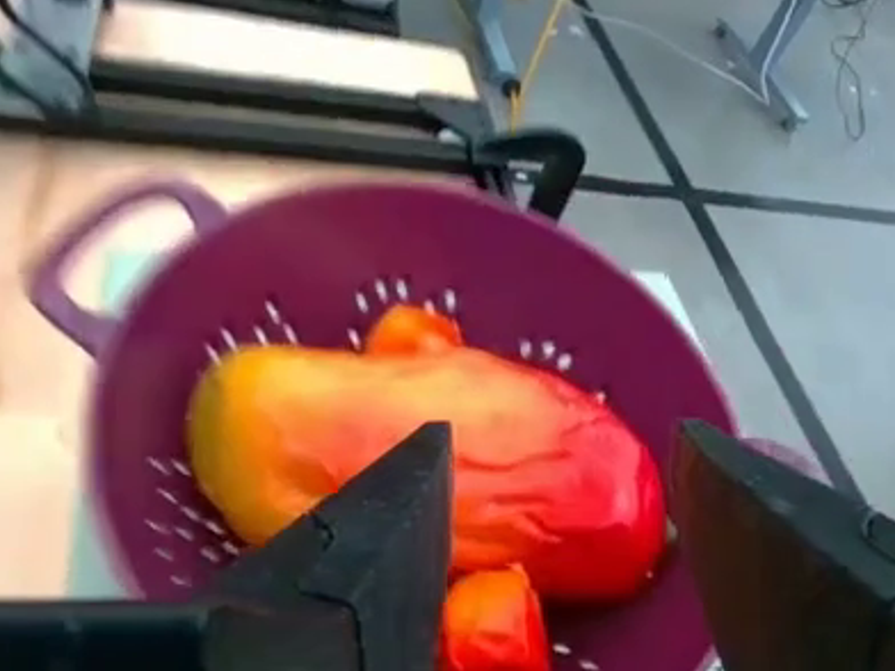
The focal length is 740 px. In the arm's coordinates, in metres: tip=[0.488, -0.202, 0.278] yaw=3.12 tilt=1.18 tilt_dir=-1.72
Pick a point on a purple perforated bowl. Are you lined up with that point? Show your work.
Purple perforated bowl: pixel (293, 265)
Going straight down, the gripper lands at: (465, 598)
Offset right in the picture ≈ -0.050 m
Offset up in the picture ≈ 0.093 m
Picture right, in the arm's axes = (cos(yaw), sin(yaw)) = (cos(3.12), sin(3.12)) = (-1.000, 0.022)
Picture up, in the arm's axes = (-sin(yaw), cos(yaw)) = (-0.022, -1.000)
Move = offset right · picture right + offset up · picture up = -0.050 · (-1.000, 0.022) + 0.093 · (-0.022, -1.000) = (0.048, -0.094) m
New position = tip + move = (0.488, -0.202) + (0.048, -0.094) = (0.536, -0.296) m
Distance to move = √(0.048² + (-0.094)²) = 0.106 m
Lined up (within 0.02 m)? 0.106 ≥ 0.02, so no
